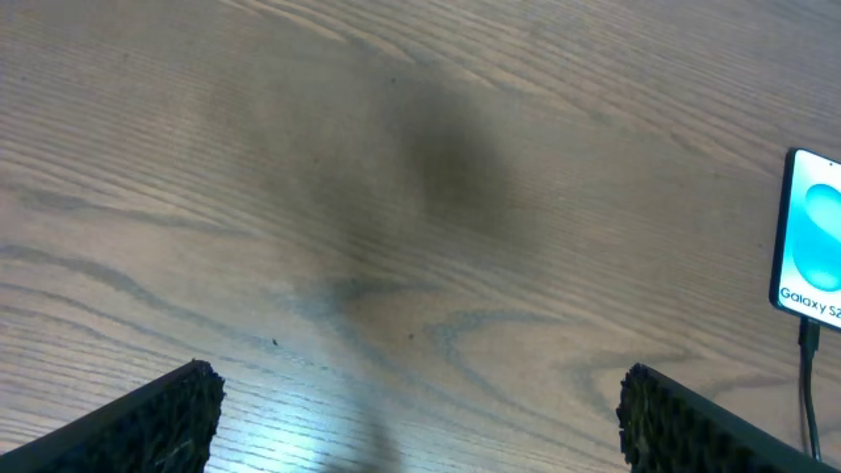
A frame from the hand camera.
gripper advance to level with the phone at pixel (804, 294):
23 cm
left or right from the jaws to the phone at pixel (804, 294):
right
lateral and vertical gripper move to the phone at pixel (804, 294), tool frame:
right 33 cm; down 13 cm
